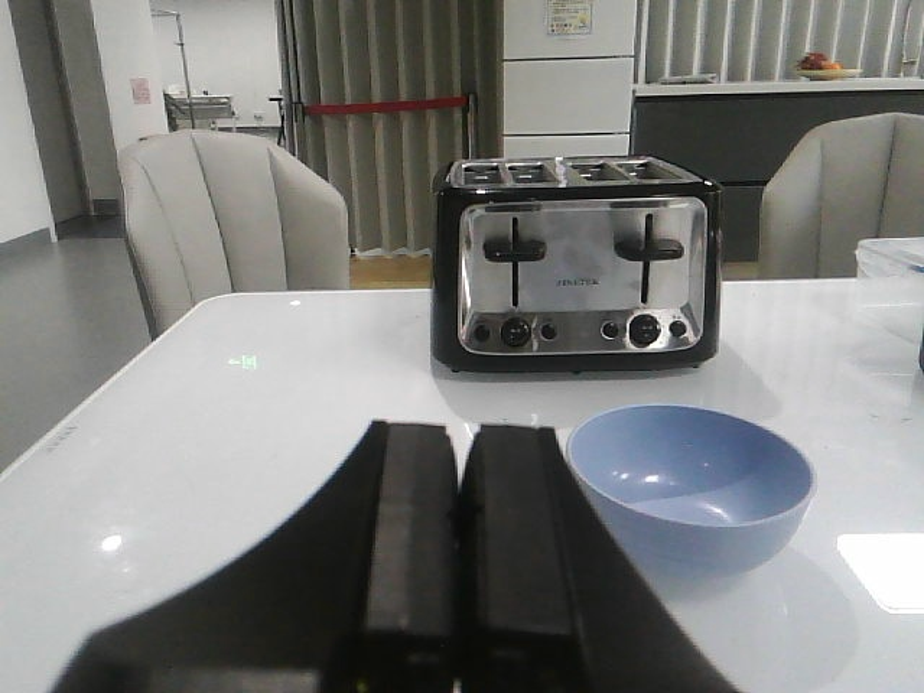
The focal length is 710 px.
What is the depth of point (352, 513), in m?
0.087
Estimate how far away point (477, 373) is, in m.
0.671
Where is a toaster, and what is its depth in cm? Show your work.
Location: (576, 260)
Edge pixels: (433, 264), (719, 264)
Span in the image = 719 - 433 = 286 px
Real span ≈ 25.4 cm
Depth = focal length * real span / span in the image = 710 * 25.4 / 286 = 63.1 cm
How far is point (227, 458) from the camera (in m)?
0.531
